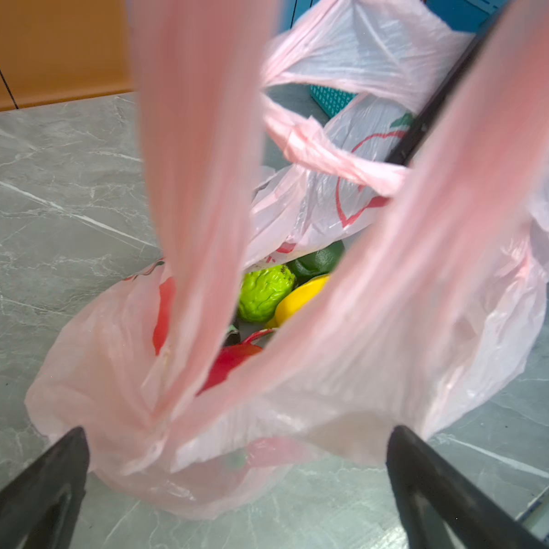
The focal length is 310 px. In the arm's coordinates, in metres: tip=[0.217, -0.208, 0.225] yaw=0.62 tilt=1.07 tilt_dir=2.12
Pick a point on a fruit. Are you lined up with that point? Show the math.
Fruit: at (263, 294)
Where the gripper would land if lowered vertically: (203, 477)
Gap right in the picture ≈ 0.051 m
Gap up in the picture ≈ 0.148 m
Picture right, in the arm's axes = (cos(yaw), sin(yaw)) = (cos(0.62), sin(0.62)) = (0.814, 0.581)
Picture up, in the arm's axes = (-sin(yaw), cos(yaw)) = (-0.581, 0.814)
Move = gap right × picture right + gap up × picture up = 0.051 × (0.814, 0.581) + 0.148 × (-0.581, 0.814) = (-0.044, 0.150) m
New position = tip + move = (0.217, -0.208) + (-0.044, 0.150) = (0.173, -0.058) m
Distance to move = √((-0.044)² + 0.150²) = 0.156 m
Lined up (within 0.02 m)? 0.156 ≥ 0.02, so no
